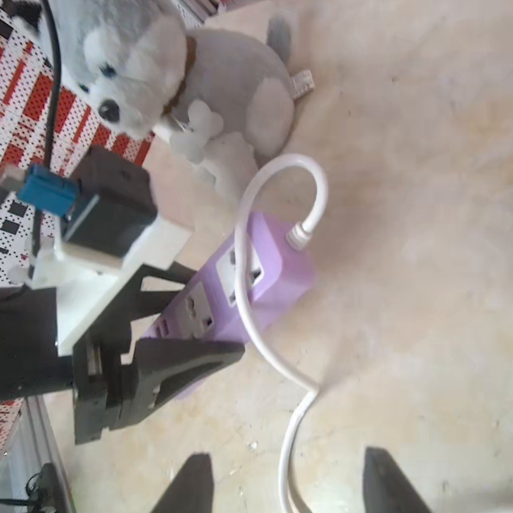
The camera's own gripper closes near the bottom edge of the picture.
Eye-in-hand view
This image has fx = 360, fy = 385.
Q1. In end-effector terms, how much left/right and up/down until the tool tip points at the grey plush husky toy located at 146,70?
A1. Left by 4.5 in and up by 3.9 in

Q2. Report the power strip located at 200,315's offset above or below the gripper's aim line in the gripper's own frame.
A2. Down by 1.6 in

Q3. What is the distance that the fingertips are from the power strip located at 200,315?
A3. 6.3 in

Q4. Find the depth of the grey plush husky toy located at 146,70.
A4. 11.4 in

